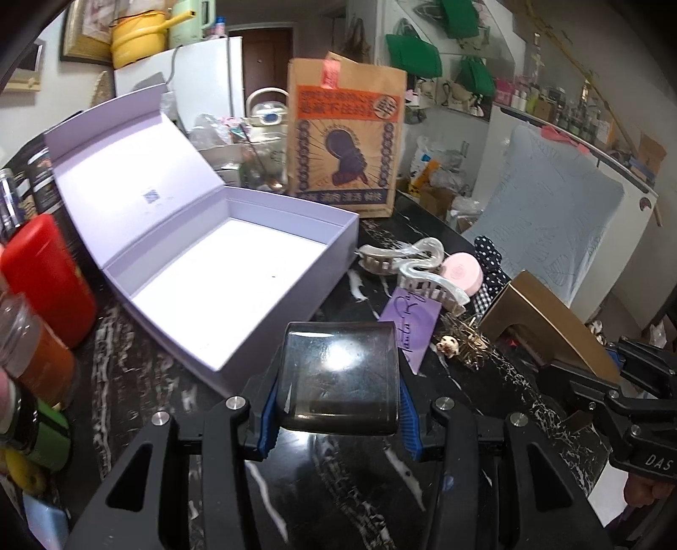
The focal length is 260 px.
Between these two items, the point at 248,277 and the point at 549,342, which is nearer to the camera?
the point at 549,342

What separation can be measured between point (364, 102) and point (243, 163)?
0.241 metres

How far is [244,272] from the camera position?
0.291m

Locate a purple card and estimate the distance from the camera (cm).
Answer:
(408, 326), 22.6 cm

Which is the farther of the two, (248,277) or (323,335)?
(248,277)

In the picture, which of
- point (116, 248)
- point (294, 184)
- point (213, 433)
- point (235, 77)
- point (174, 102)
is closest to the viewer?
point (213, 433)

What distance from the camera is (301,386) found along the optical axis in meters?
0.084

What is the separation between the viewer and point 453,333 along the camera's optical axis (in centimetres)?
21.1

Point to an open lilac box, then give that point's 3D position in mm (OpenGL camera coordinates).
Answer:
(220, 270), at (-142, 19, -292)

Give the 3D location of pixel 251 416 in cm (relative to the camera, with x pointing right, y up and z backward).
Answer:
(-2.8, -4.2, -7.3)

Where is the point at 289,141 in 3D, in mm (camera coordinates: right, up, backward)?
(-63, 190, -297)

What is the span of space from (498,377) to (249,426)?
227 mm

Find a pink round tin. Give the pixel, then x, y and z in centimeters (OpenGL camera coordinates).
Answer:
(463,272), at (13.5, 1.5, -25.5)

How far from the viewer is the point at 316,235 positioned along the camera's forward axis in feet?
1.081

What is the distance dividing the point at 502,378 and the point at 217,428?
0.241 metres

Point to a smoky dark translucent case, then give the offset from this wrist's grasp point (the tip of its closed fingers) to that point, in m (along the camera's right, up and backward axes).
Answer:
[338,376], offset (0.001, 0.004, 0.045)

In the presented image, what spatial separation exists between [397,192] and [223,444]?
19.84 inches

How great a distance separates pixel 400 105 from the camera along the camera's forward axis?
277 mm

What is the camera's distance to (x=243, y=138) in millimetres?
434

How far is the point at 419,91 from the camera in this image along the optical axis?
1522 mm

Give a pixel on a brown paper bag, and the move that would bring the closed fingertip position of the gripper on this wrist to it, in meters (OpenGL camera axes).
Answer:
(345, 140), offset (0.011, 0.227, -0.172)

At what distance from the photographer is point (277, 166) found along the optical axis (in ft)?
1.509
